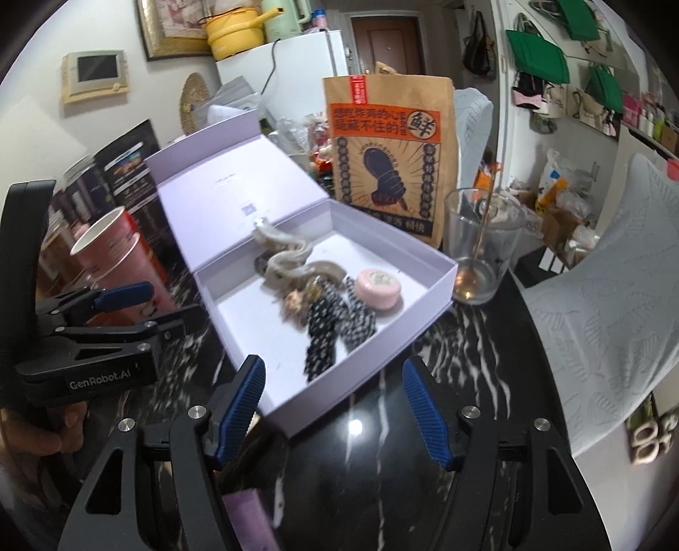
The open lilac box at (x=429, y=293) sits 0.22 meters from the camera.
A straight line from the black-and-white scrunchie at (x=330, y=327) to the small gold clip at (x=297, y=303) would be 0.05 meters long.
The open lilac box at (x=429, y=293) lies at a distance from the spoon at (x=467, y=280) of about 0.06 meters.
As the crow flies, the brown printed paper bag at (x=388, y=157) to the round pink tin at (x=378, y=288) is 0.16 meters.
